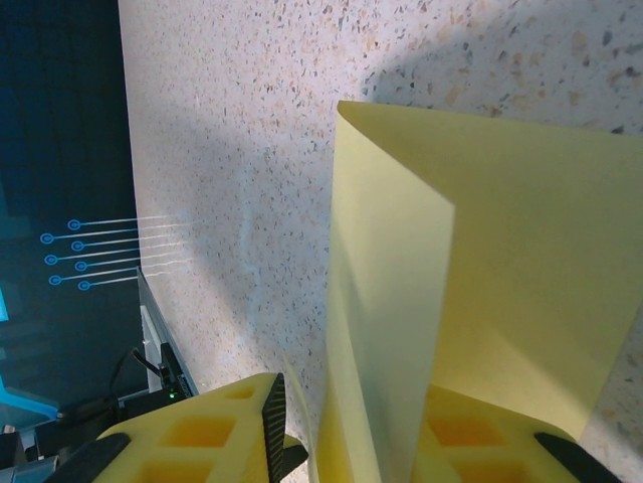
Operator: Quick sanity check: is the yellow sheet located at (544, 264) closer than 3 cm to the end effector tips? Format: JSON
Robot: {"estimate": false}
